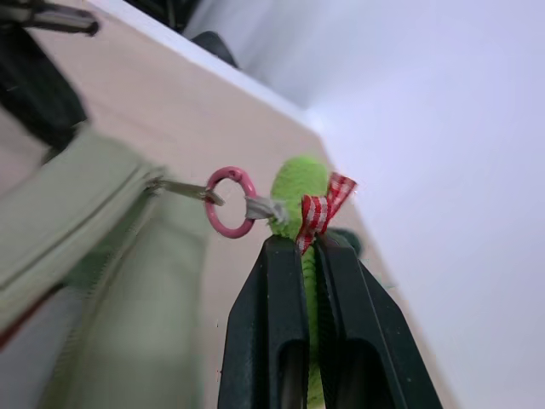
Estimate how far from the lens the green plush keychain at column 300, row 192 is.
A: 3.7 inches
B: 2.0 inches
A
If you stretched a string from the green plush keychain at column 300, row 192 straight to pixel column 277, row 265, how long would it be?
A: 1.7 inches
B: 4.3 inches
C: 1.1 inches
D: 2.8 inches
C
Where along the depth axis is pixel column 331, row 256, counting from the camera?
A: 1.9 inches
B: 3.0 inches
B
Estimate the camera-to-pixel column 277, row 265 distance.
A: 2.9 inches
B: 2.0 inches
A
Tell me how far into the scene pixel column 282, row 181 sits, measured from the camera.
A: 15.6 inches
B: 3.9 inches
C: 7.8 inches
B
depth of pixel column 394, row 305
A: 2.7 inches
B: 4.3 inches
A
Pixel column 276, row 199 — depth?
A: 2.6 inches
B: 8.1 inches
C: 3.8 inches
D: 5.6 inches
C
